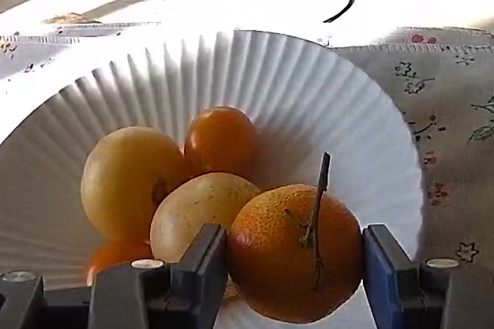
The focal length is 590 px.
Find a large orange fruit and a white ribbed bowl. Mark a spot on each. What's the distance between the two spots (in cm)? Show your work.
Large orange fruit: pixel (291, 270), depth ≈ 13.0 cm
White ribbed bowl: pixel (308, 102), depth ≈ 25.4 cm
Gap across the image ≈ 3.9 cm
Depth gap = 25.4 - 13.0 = 12.4 cm
Total distance = √(gap across the image² + depth gap²) = √(3.9² + 12.4²) = 13.0 cm
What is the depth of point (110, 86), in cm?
28.8
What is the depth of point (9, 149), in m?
0.267
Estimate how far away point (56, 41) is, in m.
0.384
